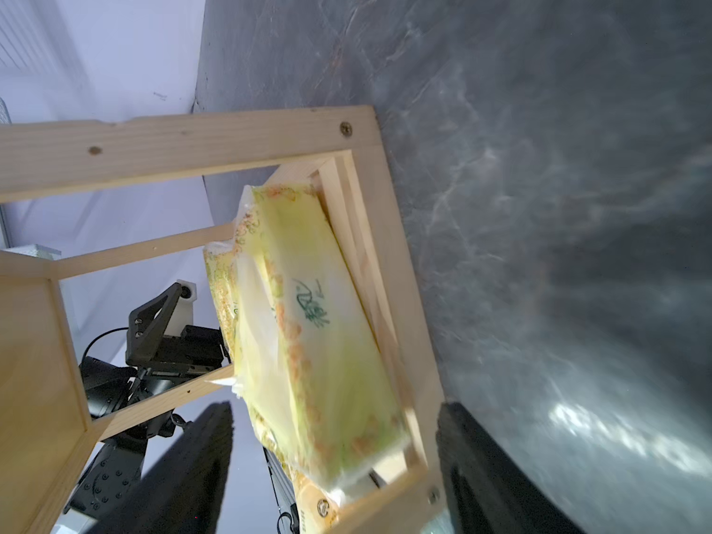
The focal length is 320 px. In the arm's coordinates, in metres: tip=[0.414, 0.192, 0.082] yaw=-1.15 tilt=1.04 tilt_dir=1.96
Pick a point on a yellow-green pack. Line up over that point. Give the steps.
Yellow-green pack: pixel (307, 321)
Where the gripper would land: (483, 342)
Gap right in the picture ~ -0.048 m
Gap up in the picture ~ -0.003 m
Picture right, in the arm's axes = (cos(yaw), sin(yaw)) = (cos(-1.15), sin(-1.15)) = (0.408, -0.913)
Picture up, in the arm's axes = (-sin(yaw), cos(yaw)) = (0.913, 0.408)
Move = gap right * picture right + gap up * picture up = -0.048 * (0.408, -0.913) + (-0.003) * (0.913, 0.408) = (-0.022, 0.043) m
Target = tip + move = (0.414, 0.192) + (-0.022, 0.043) = (0.392, 0.235) m
Length of the move = sqrt((-0.022)**2 + 0.043**2) = 0.048 m
Lined up before the move (within 0.02 m)? 0.048 >= 0.02, so no
